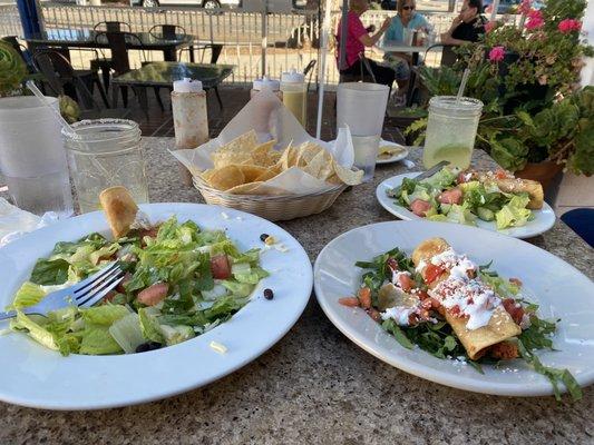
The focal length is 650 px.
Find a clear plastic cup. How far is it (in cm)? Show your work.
Location: (362, 120)
Edges: (359, 82), (368, 180)
Size in pixels = sqrt((368 - 359)**2 + (180 - 82)**2) = 98 px
True size ~ 14.4 cm
Depth = focal length * true size / size in pixels = 650 * 14.4 / 98 = 95.5 cm
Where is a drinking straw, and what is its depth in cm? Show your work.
Location: (67, 128)
Edges: (27, 80), (110, 181)
Size in pixels = sqrt((110 - 27)**2 + (181 - 80)**2) = 131 px
True size ~ 15.6 cm
Depth = focal length * true size / size in pixels = 650 * 15.6 / 131 = 77.4 cm
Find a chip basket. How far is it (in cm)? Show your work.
Location: (272, 201)
Edges: (204, 198), (331, 205)
Size in pixels = sqrt((331 - 204)**2 + (205 - 198)**2) = 127 px
True size ~ 16.0 cm
Depth = focal length * true size / size in pixels = 650 * 16.0 / 127 = 81.9 cm
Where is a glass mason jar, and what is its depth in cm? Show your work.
Location: (106, 159)
Edges: (93, 120), (137, 203)
Size in pixels = sqrt((137 - 93)**2 + (203 - 120)**2) = 94 px
True size ~ 11.7 cm
Depth = focal length * true size / size in pixels = 650 * 11.7 / 94 = 80.9 cm
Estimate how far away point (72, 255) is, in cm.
70.2
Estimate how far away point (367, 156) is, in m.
0.984
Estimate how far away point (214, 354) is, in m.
0.575
